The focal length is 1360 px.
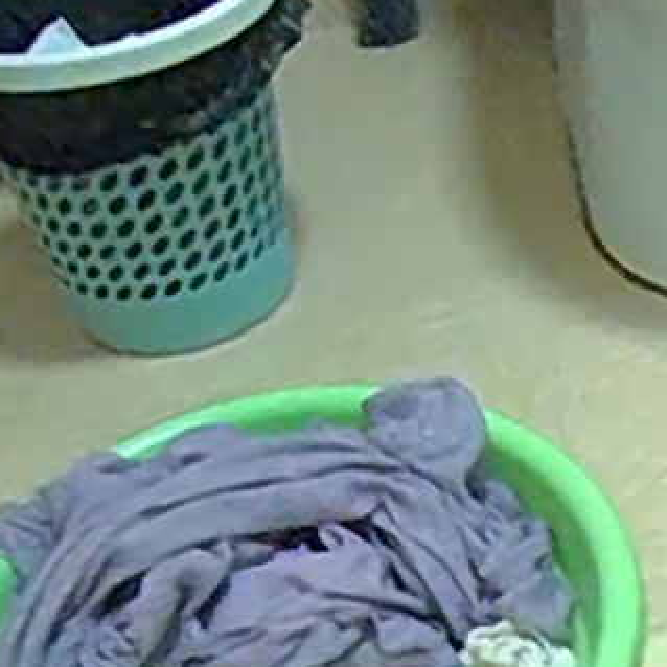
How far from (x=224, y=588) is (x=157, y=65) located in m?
0.406

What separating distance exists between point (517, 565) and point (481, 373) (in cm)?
34.2

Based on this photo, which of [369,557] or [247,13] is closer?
[369,557]

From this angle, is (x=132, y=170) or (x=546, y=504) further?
(x=132, y=170)

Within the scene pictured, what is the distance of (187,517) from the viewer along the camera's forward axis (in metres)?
0.705

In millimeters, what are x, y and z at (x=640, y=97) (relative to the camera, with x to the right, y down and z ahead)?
(254, -194, 1132)

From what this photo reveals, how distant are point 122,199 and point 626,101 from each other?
1.403 ft

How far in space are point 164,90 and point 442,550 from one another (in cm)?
40.0

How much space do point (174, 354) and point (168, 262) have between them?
0.086m

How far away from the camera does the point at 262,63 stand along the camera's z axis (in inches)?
39.63

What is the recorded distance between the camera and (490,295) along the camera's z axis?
1.090m

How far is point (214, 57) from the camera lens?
974 mm

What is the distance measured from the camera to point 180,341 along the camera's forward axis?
109.3 cm

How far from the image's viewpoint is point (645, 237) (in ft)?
3.728

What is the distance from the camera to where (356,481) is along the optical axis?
0.743 meters

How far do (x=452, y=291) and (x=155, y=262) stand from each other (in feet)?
0.789

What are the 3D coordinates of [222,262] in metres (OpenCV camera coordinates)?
(-0.085, -0.054, 1.074)

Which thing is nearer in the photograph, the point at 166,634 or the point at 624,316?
the point at 166,634

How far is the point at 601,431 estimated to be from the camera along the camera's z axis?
95.6 cm

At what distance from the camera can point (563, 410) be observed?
0.996 meters

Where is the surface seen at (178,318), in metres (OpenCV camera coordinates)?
(-0.120, -0.010, 1.078)
